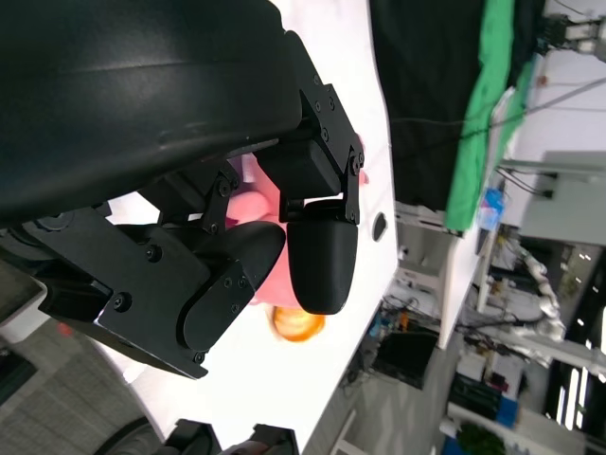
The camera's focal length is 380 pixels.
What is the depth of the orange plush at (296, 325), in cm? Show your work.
Actual size: about 6.9 cm
Edge pixels: (270, 317), (319, 332)
Size in the image = sqrt((319 - 270)^2 + (332 - 317)^2) = 51 px
Depth = focal length * actual size / size in the image = 380 * 6.9 / 51 = 51.4 cm
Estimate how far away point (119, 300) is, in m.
0.079
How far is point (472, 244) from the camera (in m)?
1.377
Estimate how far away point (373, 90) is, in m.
0.595
